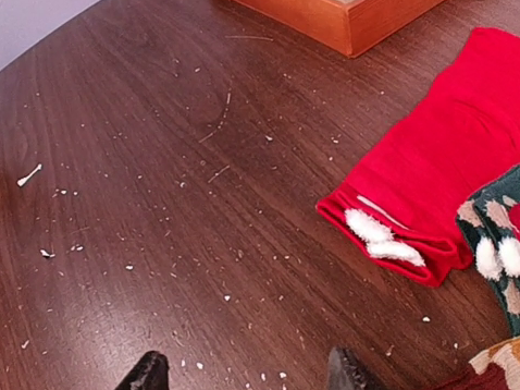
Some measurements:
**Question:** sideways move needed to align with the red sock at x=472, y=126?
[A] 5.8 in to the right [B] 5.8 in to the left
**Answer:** A

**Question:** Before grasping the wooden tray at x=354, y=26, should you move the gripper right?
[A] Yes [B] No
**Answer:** A

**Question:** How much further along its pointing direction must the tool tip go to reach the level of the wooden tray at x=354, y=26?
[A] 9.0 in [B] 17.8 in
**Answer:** A

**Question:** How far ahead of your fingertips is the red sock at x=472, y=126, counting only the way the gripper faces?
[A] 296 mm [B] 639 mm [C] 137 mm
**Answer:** C

